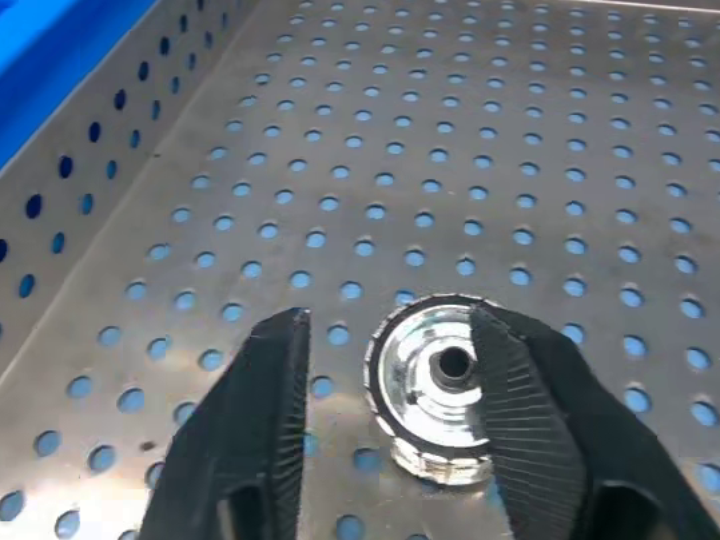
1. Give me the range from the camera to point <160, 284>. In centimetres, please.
Close to 17.3 centimetres.
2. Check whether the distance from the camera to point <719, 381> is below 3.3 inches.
no
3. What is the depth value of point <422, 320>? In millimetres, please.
The camera is 140 millimetres from point <422, 320>.
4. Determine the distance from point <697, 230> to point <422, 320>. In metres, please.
Estimated: 0.115 metres.
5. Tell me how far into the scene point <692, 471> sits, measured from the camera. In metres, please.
0.143 metres.
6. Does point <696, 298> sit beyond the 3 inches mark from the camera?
yes
